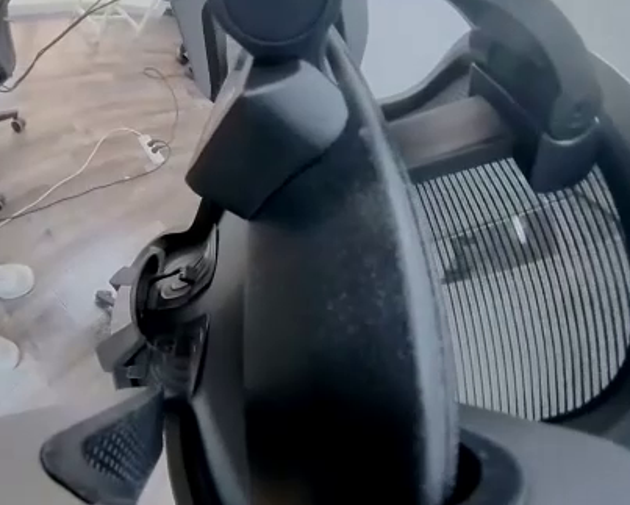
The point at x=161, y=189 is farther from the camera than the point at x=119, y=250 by 24.5 cm.
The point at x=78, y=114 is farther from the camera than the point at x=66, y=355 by 25.3 cm.
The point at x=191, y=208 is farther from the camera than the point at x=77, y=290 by 53.6 cm.
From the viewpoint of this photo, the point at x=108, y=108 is 88.4 cm away.
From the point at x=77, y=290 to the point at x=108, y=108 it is 100.6 cm.
